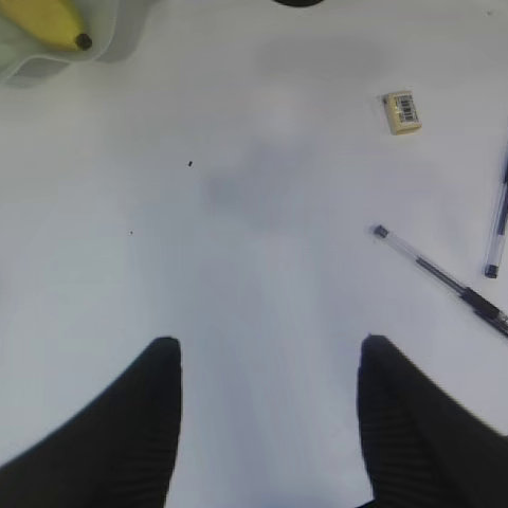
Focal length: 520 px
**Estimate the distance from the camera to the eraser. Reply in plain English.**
It's 417 mm away.

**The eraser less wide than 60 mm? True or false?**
true

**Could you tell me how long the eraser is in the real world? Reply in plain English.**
Roughly 35 mm.

